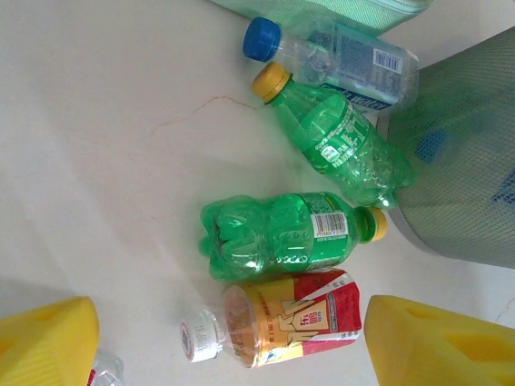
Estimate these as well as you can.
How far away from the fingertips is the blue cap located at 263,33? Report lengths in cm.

23.7

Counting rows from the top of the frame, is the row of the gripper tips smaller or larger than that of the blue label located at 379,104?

larger

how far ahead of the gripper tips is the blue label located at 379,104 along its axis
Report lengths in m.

0.252

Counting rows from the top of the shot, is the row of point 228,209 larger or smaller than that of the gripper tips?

smaller

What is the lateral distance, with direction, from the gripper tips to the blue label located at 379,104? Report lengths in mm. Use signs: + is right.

+136

